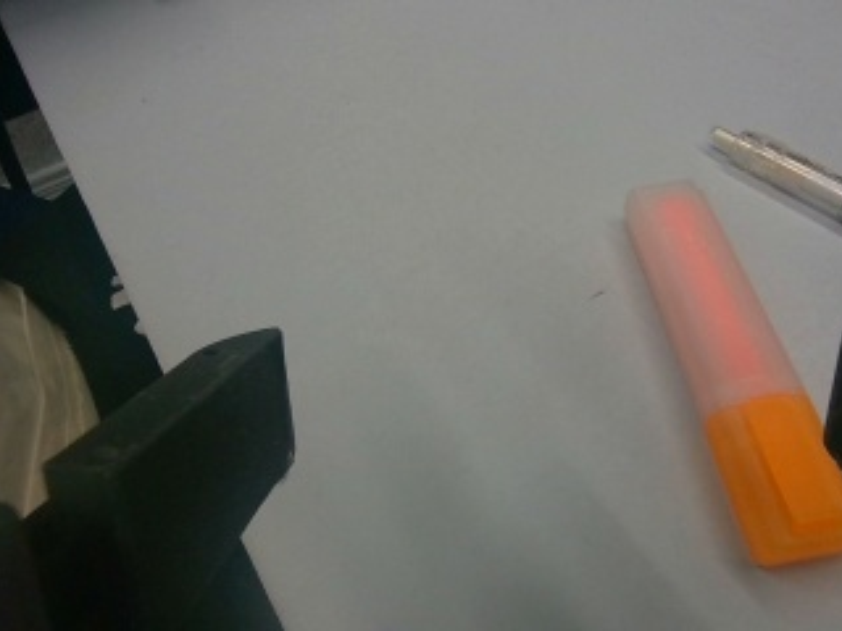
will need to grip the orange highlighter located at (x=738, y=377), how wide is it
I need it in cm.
2.6
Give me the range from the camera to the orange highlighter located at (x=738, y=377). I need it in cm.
14.8
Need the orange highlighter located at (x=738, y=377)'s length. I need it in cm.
11.5
